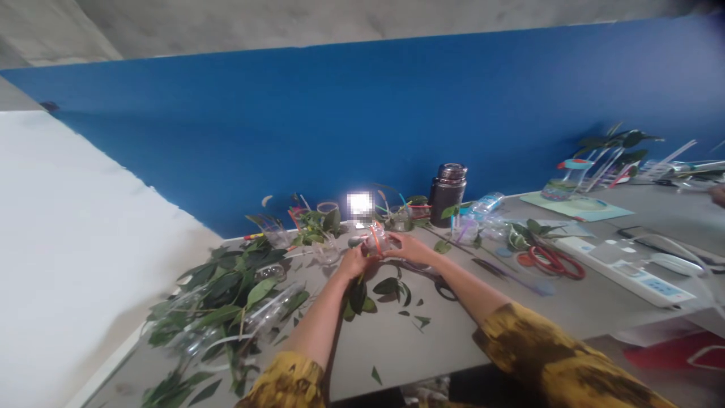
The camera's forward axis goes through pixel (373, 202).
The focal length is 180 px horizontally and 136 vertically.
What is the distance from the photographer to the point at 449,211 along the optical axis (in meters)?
0.496

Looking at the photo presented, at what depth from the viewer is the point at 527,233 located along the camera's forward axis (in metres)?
0.533

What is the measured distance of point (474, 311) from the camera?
0.325 meters

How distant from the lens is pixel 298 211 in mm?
582

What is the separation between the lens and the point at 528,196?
2.368 feet

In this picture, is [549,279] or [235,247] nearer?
[549,279]

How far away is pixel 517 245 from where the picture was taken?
46.8 centimetres

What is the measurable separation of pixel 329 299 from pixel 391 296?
0.417ft

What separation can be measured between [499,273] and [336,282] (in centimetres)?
37.5

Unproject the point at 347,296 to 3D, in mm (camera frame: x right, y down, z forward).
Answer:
(-56, 273, 390)

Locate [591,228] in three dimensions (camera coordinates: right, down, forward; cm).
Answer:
(65.8, 10.1, 53.9)

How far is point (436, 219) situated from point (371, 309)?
37.8 cm

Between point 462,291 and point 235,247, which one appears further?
point 235,247

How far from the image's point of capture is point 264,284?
1.273 feet

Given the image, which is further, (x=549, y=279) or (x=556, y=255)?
(x=556, y=255)

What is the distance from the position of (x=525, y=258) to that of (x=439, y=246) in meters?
0.201

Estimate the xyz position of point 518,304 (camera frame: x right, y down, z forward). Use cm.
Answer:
(23.8, 22.1, 29.3)

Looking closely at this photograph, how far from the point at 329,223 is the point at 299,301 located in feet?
0.768

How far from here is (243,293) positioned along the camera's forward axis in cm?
38.3

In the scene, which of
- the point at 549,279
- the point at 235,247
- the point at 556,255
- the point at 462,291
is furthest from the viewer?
the point at 235,247

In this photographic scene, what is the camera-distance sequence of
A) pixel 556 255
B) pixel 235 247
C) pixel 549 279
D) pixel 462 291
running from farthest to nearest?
pixel 235 247, pixel 556 255, pixel 549 279, pixel 462 291

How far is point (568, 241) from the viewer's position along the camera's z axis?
1.525ft

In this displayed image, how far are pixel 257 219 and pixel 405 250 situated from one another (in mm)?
436
